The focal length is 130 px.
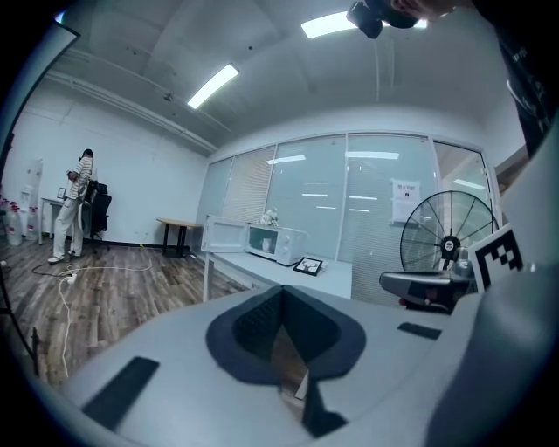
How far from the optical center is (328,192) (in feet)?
4.893

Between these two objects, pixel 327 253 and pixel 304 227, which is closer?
pixel 327 253

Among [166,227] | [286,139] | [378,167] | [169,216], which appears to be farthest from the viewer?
[169,216]

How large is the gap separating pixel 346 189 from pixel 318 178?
0.375 m

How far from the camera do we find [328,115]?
1.605 m

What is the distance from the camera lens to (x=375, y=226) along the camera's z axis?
1211 millimetres

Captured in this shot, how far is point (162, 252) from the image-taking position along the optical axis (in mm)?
2282

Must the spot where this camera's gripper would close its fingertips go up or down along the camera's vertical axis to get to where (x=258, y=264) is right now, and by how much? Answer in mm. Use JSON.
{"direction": "down", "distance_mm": 210}

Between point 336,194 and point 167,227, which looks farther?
point 167,227

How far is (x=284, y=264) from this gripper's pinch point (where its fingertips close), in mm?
809

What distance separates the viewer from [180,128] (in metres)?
2.084

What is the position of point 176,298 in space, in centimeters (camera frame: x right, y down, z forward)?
(-116.9, 85.7, 114.9)

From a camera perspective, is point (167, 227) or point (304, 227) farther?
point (167, 227)

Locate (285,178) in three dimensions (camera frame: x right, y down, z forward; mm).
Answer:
(75, -636, 1829)

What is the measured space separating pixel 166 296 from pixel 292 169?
2.266 metres

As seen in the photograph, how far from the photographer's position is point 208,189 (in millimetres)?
2899

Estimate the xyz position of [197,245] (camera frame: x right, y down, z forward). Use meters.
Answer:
(-1.897, 0.531, 2.742)

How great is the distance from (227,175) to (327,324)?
9.638 ft

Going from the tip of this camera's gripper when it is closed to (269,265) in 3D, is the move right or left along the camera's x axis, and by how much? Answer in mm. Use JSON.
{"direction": "left", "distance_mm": 74}

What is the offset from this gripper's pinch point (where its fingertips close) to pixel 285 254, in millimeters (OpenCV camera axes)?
(27, 156, 745)

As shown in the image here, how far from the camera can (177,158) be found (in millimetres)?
2528

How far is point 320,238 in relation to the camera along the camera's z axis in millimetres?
1469

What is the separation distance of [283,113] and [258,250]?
249.9 cm

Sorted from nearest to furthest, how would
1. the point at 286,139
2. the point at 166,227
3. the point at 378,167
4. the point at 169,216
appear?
1. the point at 378,167
2. the point at 286,139
3. the point at 166,227
4. the point at 169,216

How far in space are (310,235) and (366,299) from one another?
0.945 meters

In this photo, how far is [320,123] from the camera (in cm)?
165.8

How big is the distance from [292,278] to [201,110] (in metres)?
3.287
